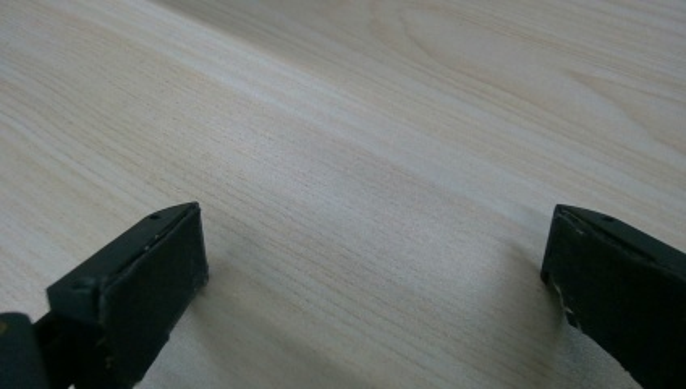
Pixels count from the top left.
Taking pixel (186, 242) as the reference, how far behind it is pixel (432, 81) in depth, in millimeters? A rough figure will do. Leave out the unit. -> 55
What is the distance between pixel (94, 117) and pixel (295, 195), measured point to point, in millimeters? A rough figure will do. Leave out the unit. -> 78
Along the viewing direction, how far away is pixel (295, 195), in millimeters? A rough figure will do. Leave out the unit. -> 108
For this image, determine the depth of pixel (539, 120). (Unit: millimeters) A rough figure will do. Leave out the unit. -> 122
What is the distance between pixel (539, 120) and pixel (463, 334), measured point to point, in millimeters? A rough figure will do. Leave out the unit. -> 79
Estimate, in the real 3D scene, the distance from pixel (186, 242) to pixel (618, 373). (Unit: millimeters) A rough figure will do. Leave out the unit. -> 107
